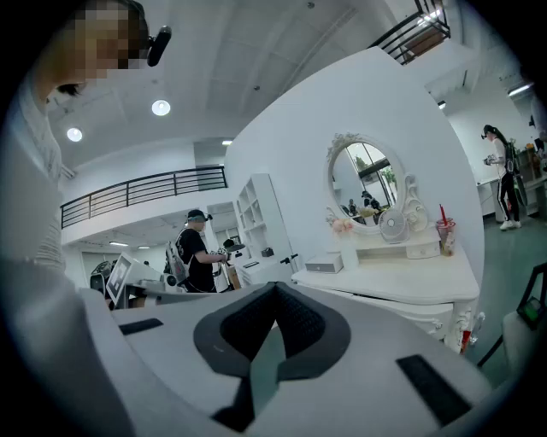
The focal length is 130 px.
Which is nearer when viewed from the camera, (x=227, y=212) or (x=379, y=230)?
(x=379, y=230)

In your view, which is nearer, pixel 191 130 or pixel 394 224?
pixel 394 224

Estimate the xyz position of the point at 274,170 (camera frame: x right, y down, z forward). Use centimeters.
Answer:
(-0.9, -61.6, 155.8)

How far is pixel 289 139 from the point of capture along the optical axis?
3.973ft

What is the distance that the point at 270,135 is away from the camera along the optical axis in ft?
4.855

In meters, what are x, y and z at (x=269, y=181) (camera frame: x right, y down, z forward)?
(-0.079, -0.511, 1.693)

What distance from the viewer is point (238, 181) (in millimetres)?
2802

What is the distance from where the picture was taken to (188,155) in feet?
11.992

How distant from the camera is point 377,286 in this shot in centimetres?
42.3

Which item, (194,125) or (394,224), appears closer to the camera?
(394,224)

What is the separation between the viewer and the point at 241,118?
4.015 m

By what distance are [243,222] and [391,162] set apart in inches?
84.31

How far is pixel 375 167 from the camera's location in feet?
2.162

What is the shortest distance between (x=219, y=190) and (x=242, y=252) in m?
2.057

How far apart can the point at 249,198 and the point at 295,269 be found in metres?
1.117

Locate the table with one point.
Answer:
(402, 281)

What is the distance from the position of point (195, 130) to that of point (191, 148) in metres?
0.638

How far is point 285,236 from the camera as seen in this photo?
162.4cm
